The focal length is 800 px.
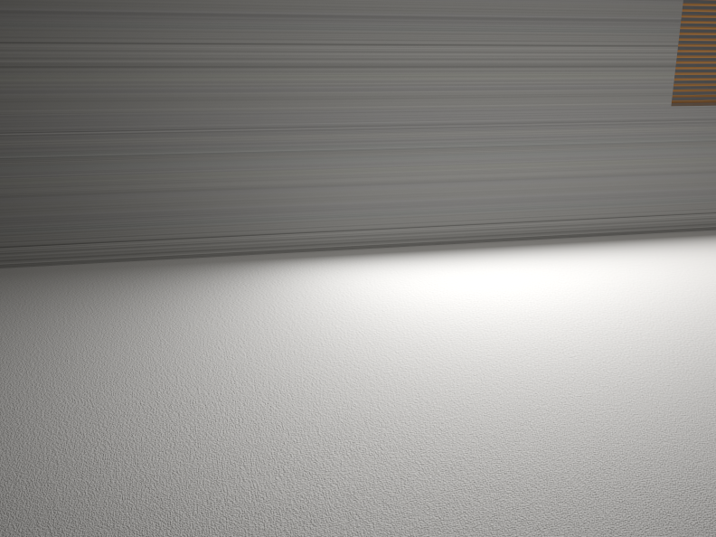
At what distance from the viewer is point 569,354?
110 inches

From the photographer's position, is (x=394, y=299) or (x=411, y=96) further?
(x=411, y=96)

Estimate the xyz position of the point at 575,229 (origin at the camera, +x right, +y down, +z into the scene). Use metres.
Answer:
(1.10, -0.20, 4.08)

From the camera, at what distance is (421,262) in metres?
3.66

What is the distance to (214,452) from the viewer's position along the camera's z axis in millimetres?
2167

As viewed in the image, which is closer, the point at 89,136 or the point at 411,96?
the point at 89,136

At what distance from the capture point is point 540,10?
3648 mm

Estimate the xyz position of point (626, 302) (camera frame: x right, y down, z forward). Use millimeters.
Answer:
(1078, 132, 3265)

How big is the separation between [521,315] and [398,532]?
4.60 ft

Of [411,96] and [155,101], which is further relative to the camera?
[411,96]

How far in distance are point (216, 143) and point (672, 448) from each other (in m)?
2.19

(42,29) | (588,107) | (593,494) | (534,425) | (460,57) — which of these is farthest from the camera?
(588,107)

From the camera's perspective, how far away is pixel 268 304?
124 inches

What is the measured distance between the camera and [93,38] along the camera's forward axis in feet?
10.6

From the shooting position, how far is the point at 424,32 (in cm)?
355

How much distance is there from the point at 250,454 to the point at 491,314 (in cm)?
128

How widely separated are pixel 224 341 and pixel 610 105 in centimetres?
228

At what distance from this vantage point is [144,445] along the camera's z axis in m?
2.19

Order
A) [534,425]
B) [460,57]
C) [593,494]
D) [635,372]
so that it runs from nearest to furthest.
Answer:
[593,494]
[534,425]
[635,372]
[460,57]

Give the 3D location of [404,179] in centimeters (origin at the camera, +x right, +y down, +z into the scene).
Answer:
(22, -42, 376)

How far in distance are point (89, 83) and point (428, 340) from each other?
177 centimetres

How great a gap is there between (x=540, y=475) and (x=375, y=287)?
1370mm

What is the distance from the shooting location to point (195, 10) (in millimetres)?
3277
